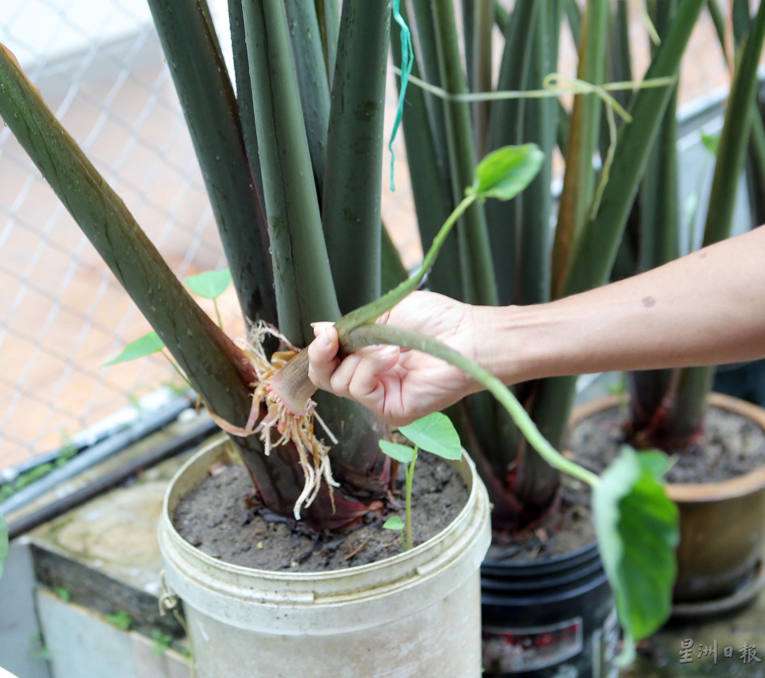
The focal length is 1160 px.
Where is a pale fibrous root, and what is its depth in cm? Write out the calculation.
Position in the image: (284, 415)
Opposite edges: (252, 325), (332, 509)
Size in the image = √((332 − 252)² + (509 − 325)²) = 201 px
True size ≈ 16.7 cm
Distance from the camera = focal length × true size / size in the image = 1160 × 16.7 / 201 = 96.4 cm
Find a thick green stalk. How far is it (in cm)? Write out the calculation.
Position in the image: (428, 185)
Opposite edges: (401, 6), (449, 295)
Size in the image = √((449 − 401)² + (295 − 6)²) = 293 px
True size ≈ 29.7 cm
Distance from the camera = focal length × true size / size in the image = 1160 × 29.7 / 293 = 117.6 cm
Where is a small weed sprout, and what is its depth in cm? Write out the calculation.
Position in the image: (427, 441)
Opposite edges: (404, 549), (438, 412)
Size in the image = √((438 − 404)² + (549 − 412)²) = 141 px
True size ≈ 11.4 cm
Distance from the camera = focal length × true size / size in the image = 1160 × 11.4 / 141 = 93.8 cm
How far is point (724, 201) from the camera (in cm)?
129.9
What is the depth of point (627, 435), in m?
1.562
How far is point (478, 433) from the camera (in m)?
1.259
